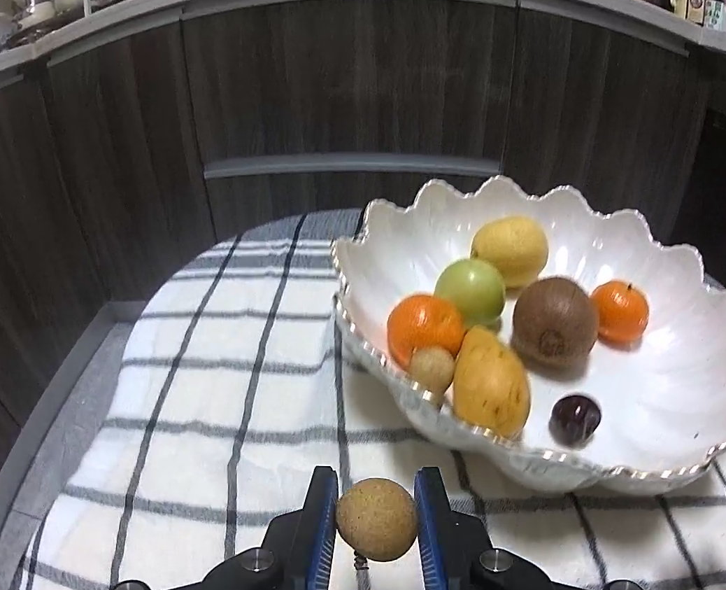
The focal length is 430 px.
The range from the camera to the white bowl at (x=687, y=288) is 26.3 cm.
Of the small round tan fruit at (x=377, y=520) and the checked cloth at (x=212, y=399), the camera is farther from the checked cloth.
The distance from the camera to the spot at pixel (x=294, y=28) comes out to 65.0 cm.
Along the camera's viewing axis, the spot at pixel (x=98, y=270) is 98.1 cm out.
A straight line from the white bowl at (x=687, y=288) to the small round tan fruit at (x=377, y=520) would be 30.6 cm long.
